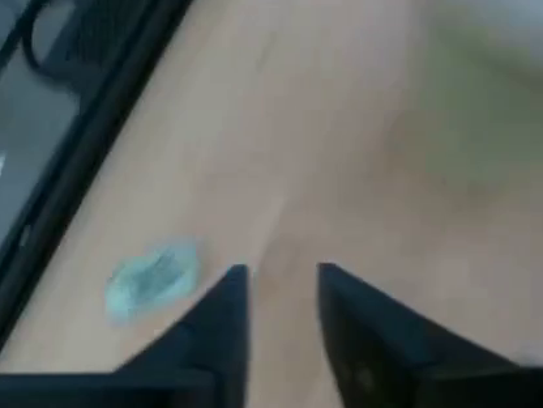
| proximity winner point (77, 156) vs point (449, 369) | point (449, 369) |
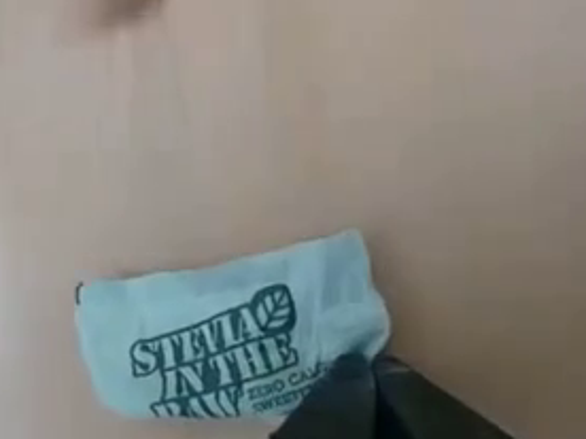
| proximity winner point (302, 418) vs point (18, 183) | point (302, 418) |
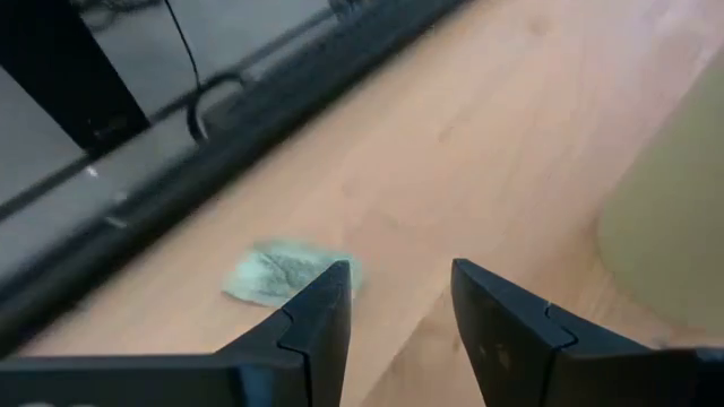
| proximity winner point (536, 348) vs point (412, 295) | point (536, 348) |
